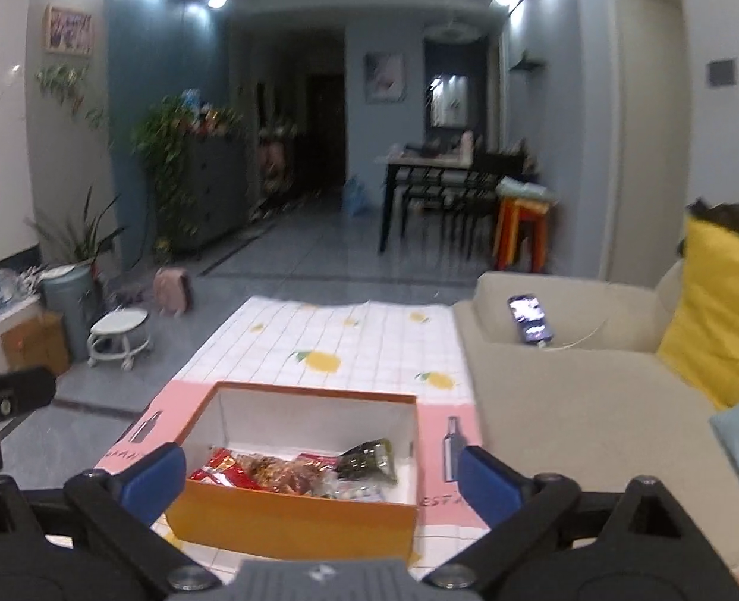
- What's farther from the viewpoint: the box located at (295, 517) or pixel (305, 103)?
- pixel (305, 103)
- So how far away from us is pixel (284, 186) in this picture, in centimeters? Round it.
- Roughly 554 cm.
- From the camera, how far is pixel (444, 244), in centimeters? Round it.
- The camera is 390 cm from pixel (444, 244).
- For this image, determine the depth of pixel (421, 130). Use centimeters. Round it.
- Depth: 501 cm.
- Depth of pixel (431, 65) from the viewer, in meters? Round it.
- It's 4.84 m away.
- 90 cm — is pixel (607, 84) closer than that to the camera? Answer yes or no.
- No
